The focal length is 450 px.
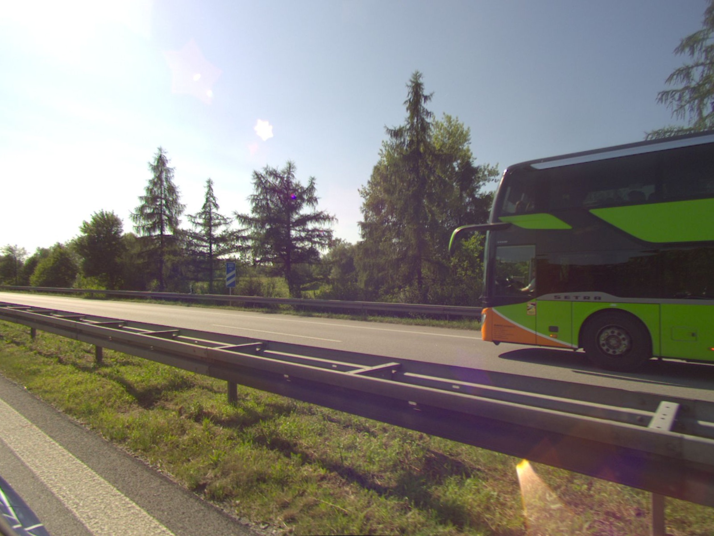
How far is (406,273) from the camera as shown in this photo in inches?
801

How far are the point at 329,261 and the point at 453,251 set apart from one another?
31.4ft

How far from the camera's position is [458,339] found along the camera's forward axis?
480 inches

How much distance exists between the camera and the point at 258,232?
95.3 ft

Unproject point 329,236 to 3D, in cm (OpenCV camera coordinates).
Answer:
(-171, -193, 2762)

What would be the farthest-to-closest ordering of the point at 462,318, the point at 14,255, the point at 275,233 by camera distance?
the point at 14,255 → the point at 275,233 → the point at 462,318

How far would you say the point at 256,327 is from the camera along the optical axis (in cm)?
1471

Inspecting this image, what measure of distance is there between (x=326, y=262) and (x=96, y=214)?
27.8 m

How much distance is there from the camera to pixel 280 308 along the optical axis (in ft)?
87.0

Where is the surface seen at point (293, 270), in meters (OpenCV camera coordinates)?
(-3.72, 0.14, 26.12)

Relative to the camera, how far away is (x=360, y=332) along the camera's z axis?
13608 mm

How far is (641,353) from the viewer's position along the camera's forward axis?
748 cm

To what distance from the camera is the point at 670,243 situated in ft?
23.9

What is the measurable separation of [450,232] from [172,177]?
28827mm

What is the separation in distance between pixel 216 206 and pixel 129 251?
16.3 metres

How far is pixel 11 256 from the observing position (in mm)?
64993

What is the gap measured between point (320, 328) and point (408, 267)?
27.8 ft

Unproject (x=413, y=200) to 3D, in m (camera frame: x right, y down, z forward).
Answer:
(2.67, -3.06, 20.96)

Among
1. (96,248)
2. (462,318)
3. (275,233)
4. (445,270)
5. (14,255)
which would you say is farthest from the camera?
(14,255)

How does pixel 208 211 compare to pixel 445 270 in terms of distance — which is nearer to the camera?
pixel 445 270

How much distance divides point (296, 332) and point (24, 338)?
6616 mm

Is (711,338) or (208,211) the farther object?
(208,211)

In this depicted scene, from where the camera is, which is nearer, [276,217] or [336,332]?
[336,332]
